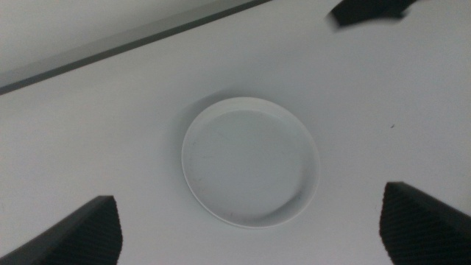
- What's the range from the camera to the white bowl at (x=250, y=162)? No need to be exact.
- The range from the camera to the white bowl at (x=250, y=162) is 18 inches.
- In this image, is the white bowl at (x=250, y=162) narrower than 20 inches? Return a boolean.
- True
